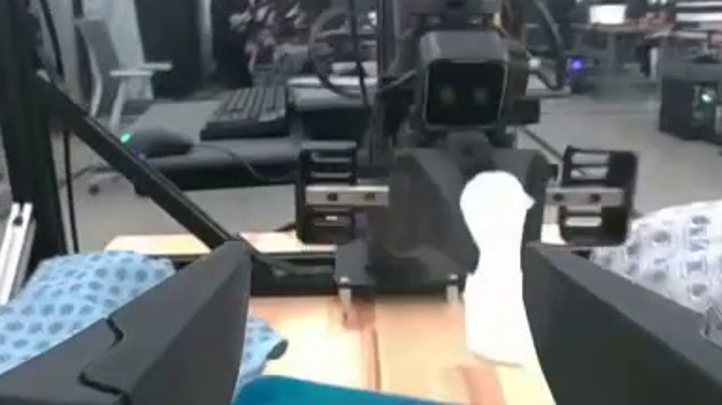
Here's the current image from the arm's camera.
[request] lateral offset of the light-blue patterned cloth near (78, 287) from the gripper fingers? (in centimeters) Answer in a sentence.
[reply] Compared with the fingertips, the light-blue patterned cloth near (78, 287) sits off to the side by 20.0 centimeters left.
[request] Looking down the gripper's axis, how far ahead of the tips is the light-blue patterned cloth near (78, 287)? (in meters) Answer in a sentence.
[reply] Moving straight along its axis, the tool tip reaches the level of the light-blue patterned cloth near (78, 287) after 0.282 meters.
